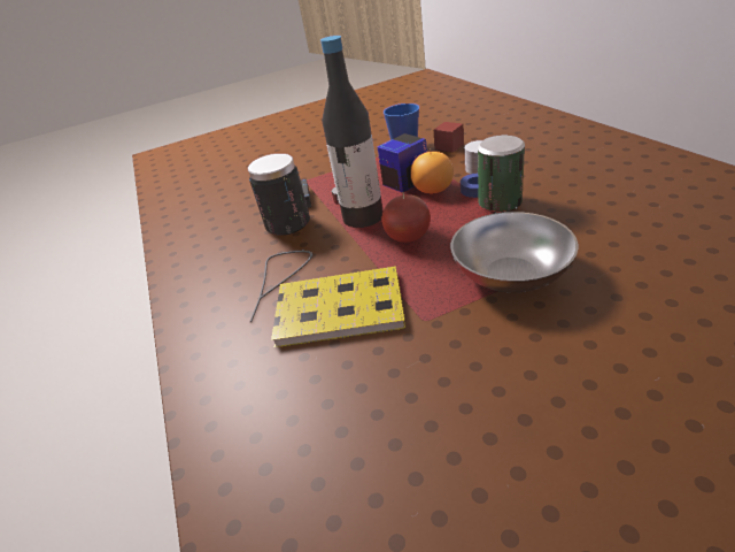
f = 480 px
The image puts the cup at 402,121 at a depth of 102 centimeters.
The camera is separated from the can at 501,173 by 76 centimeters.
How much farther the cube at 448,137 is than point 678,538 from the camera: 64 centimeters.
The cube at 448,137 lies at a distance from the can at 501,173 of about 29 centimeters.
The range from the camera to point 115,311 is 195 centimeters.
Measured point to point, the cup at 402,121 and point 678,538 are 85 centimeters apart.
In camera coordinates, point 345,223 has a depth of 86 centimeters.
